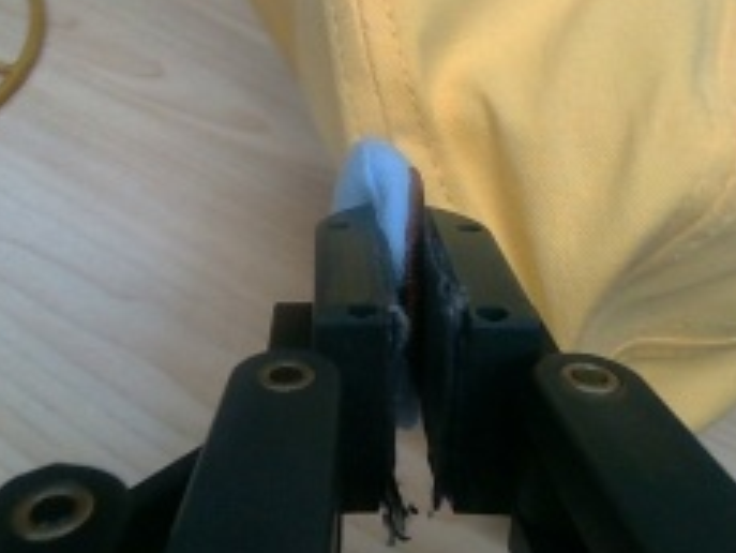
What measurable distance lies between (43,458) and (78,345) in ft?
0.12

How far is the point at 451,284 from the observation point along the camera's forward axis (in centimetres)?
8.8

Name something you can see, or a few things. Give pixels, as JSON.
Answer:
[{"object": "yellow cap", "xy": [612, 59]}]

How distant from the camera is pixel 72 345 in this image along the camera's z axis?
0.714ft

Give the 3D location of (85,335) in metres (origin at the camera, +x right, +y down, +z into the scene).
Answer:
(-0.091, 0.019, 0.221)

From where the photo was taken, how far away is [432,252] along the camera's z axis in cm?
9.7

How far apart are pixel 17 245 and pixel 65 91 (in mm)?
72

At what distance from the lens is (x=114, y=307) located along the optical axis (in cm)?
22.8

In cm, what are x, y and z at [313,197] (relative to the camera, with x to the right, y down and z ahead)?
(-2.2, -3.2, 27.7)

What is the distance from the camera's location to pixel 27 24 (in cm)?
27.3

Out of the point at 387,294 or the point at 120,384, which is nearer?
the point at 387,294

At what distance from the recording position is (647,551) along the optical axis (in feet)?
0.17

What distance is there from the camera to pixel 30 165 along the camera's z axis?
0.798ft

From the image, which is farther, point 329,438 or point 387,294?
point 387,294

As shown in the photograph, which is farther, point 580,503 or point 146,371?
point 146,371

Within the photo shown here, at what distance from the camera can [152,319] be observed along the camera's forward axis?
0.23m

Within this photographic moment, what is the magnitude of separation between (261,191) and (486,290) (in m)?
0.20

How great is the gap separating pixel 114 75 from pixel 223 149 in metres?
0.06
